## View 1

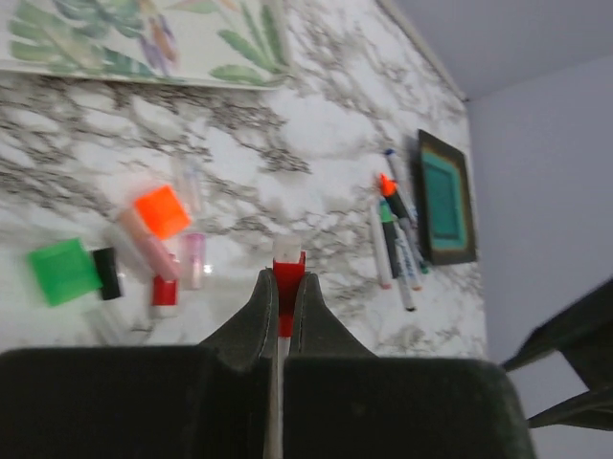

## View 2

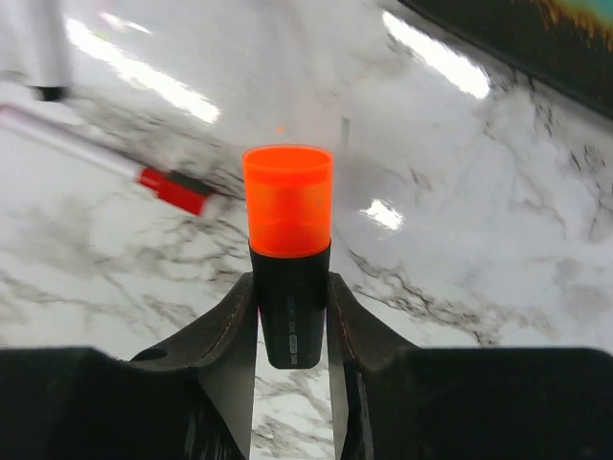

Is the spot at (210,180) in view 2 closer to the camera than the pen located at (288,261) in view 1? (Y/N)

N

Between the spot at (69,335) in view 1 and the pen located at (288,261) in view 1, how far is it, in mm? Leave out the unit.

149

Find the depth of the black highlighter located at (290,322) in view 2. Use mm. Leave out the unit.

135

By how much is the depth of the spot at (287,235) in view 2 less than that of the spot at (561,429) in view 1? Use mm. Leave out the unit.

589

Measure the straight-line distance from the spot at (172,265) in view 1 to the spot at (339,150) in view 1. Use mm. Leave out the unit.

261

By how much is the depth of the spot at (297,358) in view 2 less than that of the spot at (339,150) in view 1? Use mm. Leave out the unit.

279

